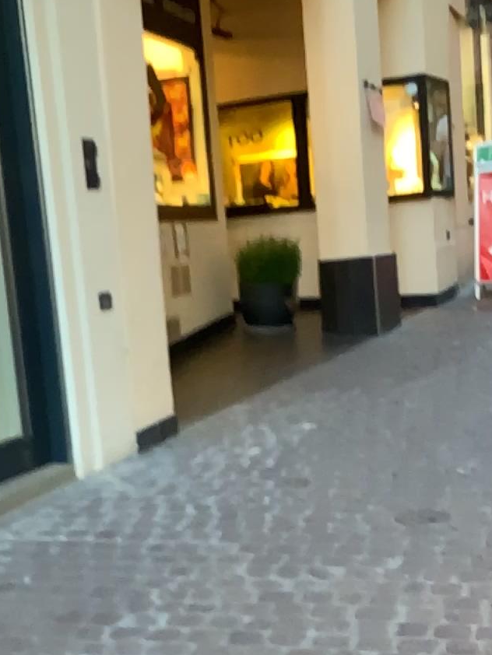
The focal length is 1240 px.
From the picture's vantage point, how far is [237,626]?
3310 millimetres

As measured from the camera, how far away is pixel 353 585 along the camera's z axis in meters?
3.57

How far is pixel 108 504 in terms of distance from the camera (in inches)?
178

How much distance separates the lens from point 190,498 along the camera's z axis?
14.8 feet

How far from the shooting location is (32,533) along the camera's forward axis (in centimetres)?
426
